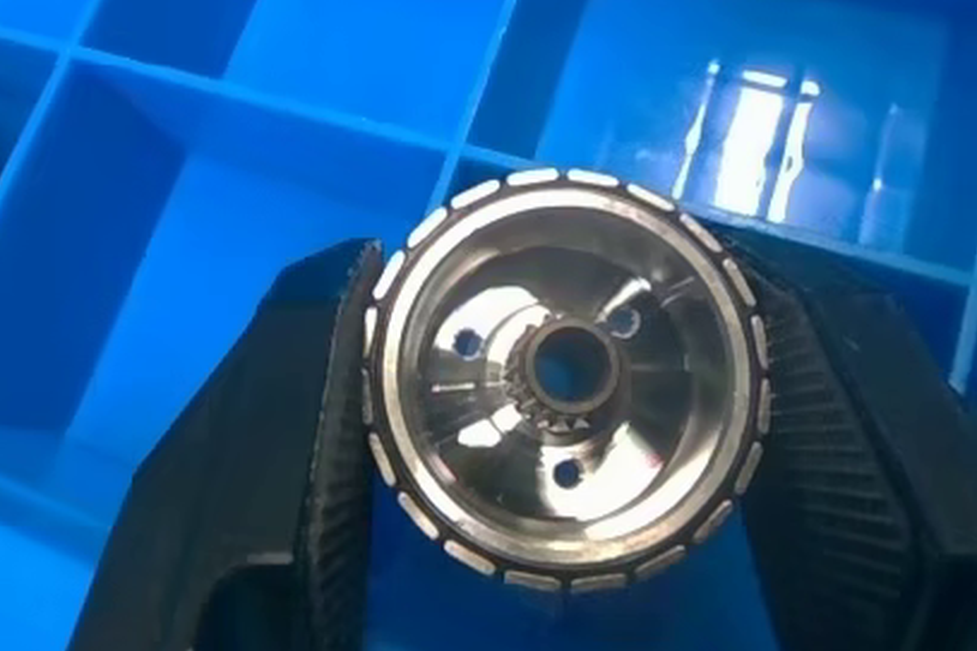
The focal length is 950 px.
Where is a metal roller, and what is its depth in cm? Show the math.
Location: (570, 390)
Edges: (567, 174), (567, 589)
Size in pixels = 589 - 174 = 415 px
Physical size ~ 3.8 cm
Distance from the camera = focal length * physical size / size in pixels = 950 * 3.8 / 415 = 8.7 cm
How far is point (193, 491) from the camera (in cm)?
6.6
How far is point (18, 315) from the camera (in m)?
0.129
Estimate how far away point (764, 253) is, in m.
0.095
